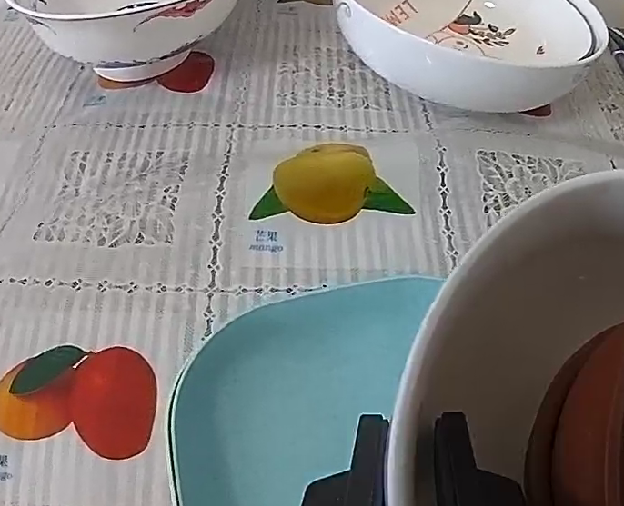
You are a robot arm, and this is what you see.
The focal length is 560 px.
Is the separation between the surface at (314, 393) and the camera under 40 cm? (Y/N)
Y
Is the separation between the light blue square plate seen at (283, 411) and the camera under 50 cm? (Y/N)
Y
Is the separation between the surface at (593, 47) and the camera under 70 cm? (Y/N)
Y
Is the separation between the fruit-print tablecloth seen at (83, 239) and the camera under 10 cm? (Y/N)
N
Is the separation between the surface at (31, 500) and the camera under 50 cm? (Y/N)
Y
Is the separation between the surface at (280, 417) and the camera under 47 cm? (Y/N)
Y
